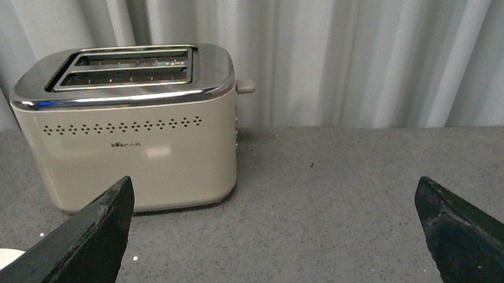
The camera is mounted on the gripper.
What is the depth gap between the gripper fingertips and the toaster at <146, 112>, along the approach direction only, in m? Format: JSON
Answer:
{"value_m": 0.235}
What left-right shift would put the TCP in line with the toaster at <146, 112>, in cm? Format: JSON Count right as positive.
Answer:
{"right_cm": -10.7}
